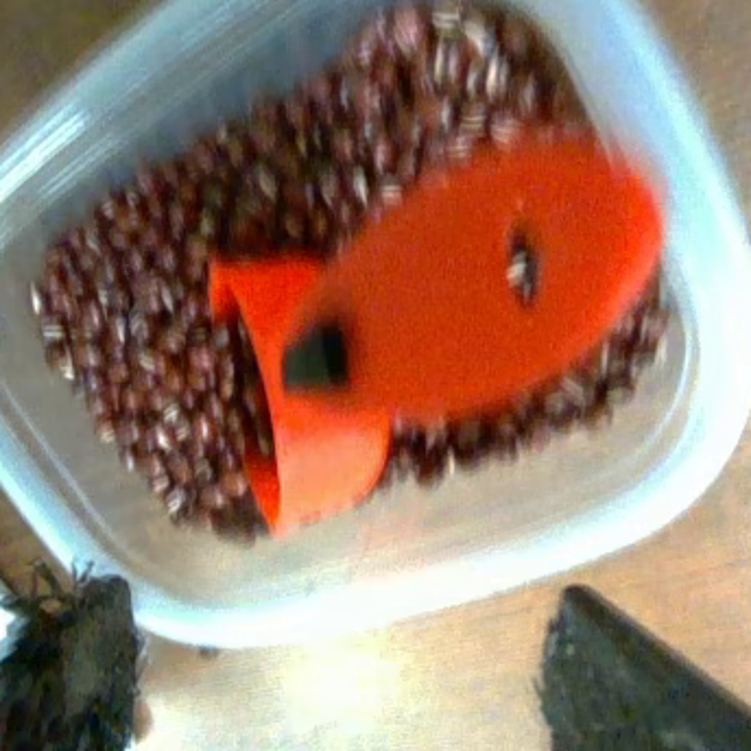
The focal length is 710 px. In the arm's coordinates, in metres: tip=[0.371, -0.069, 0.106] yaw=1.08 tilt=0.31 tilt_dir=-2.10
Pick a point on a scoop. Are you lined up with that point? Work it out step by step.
Scoop: at (483, 282)
Going straight down, the gripper lands at: (481, 322)
Gap right in the image ≈ 0.009 m
Gap up in the image ≈ 0.034 m
Image right, in the arm's axes = (cos(yaw), sin(yaw)) = (cos(1.08), sin(1.08)) = (0.471, 0.882)
Image up, in the arm's axes = (-sin(yaw), cos(yaw)) = (-0.882, 0.471)
Move = gap right · image right + gap up · image up = 0.009 · (0.471, 0.882) + 0.034 · (-0.882, 0.471) = (-0.026, 0.024) m
Goal = tip + move = (0.371, -0.069) + (-0.026, 0.024) = (0.345, -0.045) m
Length of the move = √((-0.026)² + 0.024²) = 0.035 m
Lined up (within 0.02 m)? 0.035 ≥ 0.02, so no
